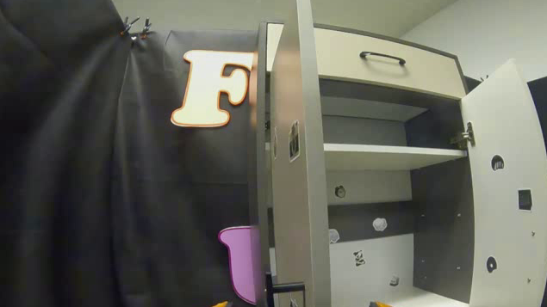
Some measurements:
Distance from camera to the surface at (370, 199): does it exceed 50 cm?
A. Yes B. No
A. Yes
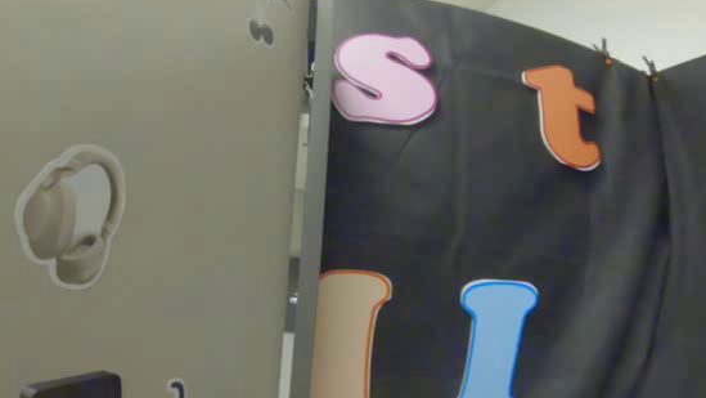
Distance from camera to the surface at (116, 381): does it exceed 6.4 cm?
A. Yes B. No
A. Yes
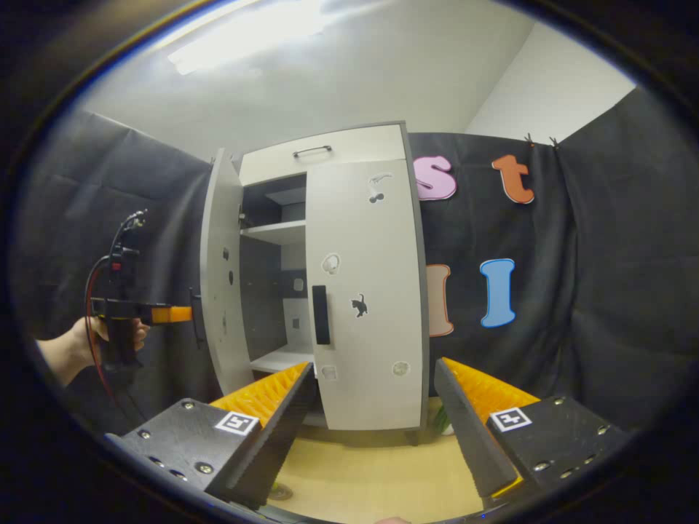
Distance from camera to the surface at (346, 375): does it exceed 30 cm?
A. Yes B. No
A. Yes
